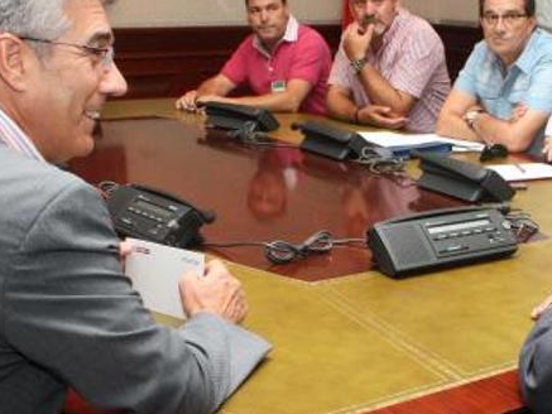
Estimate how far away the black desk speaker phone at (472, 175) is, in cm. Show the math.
Opposite edges: (419, 165), (514, 194)
Real size parallel to the image plane ~ 25.9 cm
Apparent size = sqrt((514 - 419)**2 + (194 - 165)**2) = 99 px
Focal length ~ 1020 px
Depth = focal length * real size / apparent size = 1020 * 25.9 / 99 = 266.8 cm
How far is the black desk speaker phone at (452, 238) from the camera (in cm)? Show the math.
Opposite edges: (370, 257), (514, 229)
Real size parallel to the image plane ~ 29.4 cm
Apparent size = sqrt((514 - 370)**2 + (257 - 229)**2) = 147 px
Depth = focal length * real size / apparent size = 1020 * 29.4 / 147 = 204.0 cm
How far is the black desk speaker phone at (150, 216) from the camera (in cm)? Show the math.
Opposite edges: (103, 196), (215, 217)
Real size parallel to the image plane ~ 24.6 cm
Apparent size = sqrt((215 - 103)**2 + (217 - 196)**2) = 114 px
Depth = focal length * real size / apparent size = 1020 * 24.6 / 114 = 220.1 cm
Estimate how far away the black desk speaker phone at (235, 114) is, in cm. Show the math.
Opposite edges: (204, 113), (278, 124)
Real size parallel to the image plane ~ 27.9 cm
Apparent size = sqrt((278 - 204)**2 + (124 - 113)**2) = 75 px
Depth = focal length * real size / apparent size = 1020 * 27.9 / 75 = 379.4 cm
